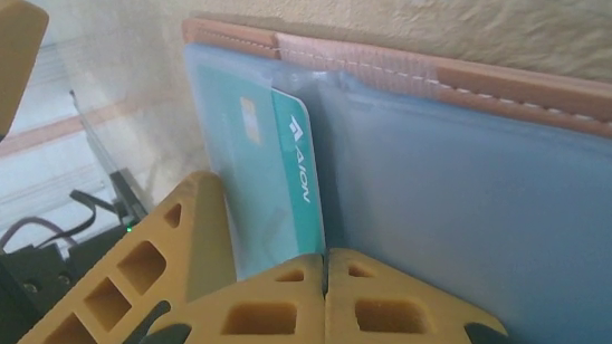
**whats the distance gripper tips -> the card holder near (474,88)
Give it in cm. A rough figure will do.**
Roughly 5 cm

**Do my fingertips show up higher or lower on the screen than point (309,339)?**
Higher

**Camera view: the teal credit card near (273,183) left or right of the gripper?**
Left

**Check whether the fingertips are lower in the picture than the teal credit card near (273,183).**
Yes

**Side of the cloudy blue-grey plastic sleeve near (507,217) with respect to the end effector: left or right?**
Right

